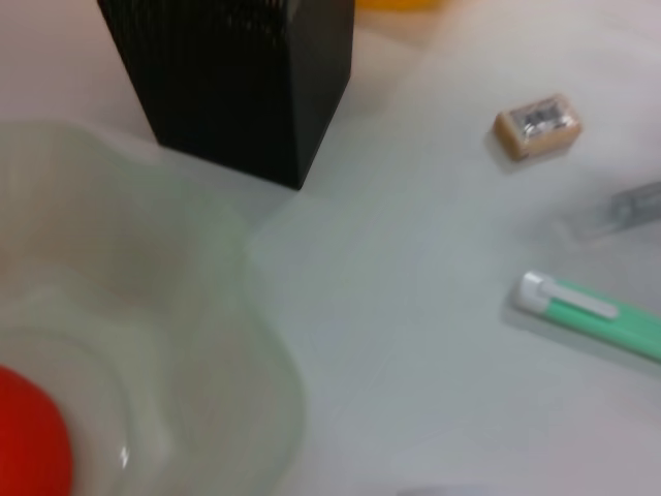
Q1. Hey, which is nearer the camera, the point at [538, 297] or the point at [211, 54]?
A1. The point at [211, 54]

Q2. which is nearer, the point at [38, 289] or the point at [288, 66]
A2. The point at [288, 66]

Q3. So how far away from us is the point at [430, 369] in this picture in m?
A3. ~0.253 metres

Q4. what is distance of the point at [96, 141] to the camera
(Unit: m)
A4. ~0.231 metres

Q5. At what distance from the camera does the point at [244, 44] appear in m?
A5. ~0.207 metres

